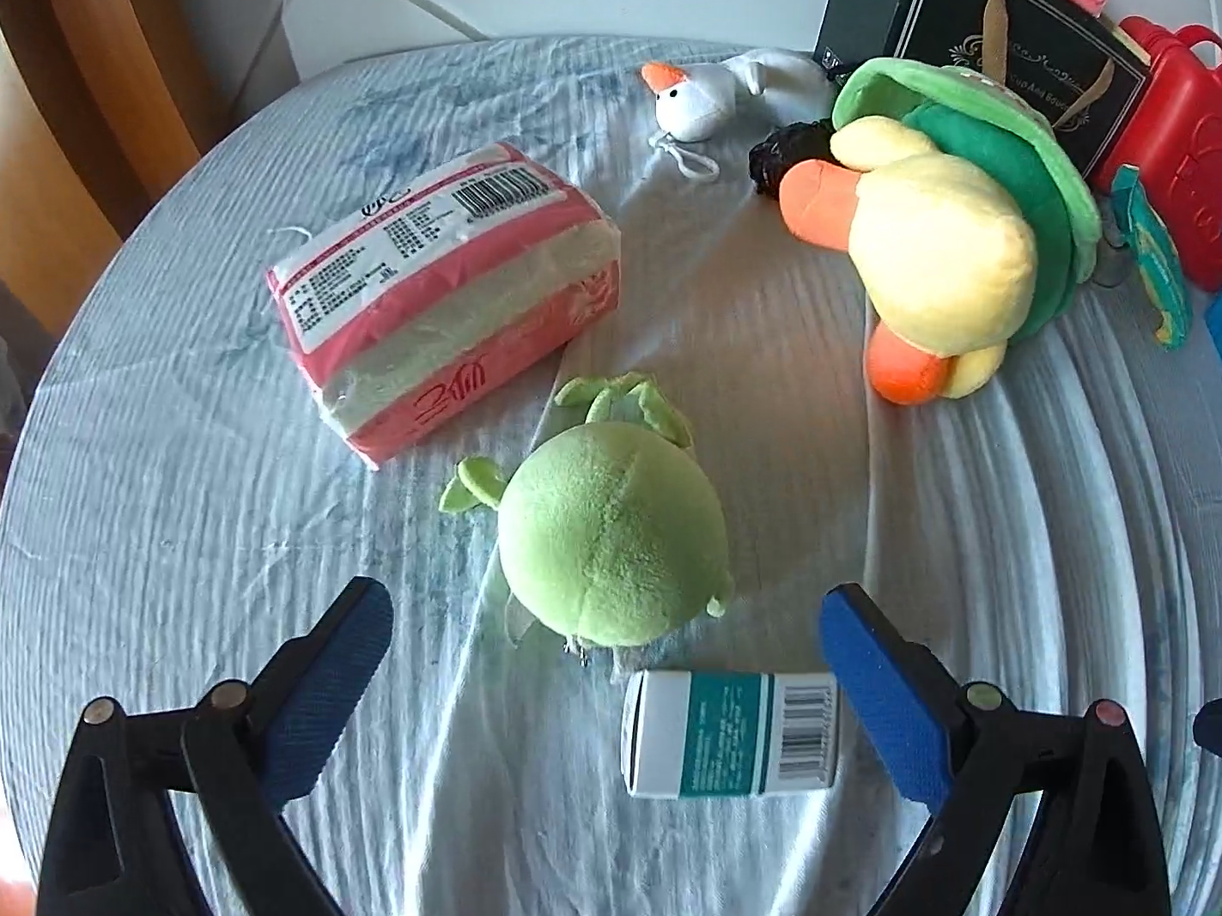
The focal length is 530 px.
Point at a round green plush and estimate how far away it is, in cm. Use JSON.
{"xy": [615, 535], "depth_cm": 13.4}
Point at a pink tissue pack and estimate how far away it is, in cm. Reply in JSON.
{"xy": [447, 305], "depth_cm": 15.8}
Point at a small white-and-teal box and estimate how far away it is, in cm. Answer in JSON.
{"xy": [731, 733], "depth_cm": 12.2}
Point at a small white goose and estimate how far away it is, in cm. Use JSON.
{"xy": [696, 103], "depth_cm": 25.5}
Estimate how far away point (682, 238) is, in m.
0.25
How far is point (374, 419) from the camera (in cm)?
16.4
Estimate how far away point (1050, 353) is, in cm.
22.8
